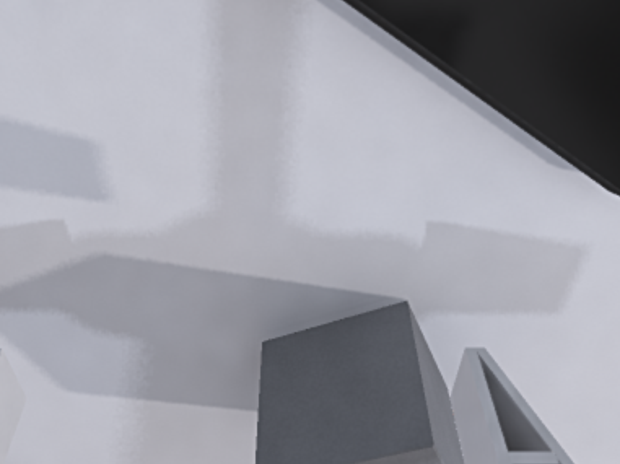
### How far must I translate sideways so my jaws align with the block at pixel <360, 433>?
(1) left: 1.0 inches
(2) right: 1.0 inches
2

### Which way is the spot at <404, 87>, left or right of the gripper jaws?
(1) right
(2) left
1

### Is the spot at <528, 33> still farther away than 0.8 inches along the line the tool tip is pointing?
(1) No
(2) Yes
2

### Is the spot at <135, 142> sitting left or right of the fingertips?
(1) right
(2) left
2

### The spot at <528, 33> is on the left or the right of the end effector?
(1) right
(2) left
1

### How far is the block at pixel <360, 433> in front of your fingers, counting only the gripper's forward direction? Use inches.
0.2 inches

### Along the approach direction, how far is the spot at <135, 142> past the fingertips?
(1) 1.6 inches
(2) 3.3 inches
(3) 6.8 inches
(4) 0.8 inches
1

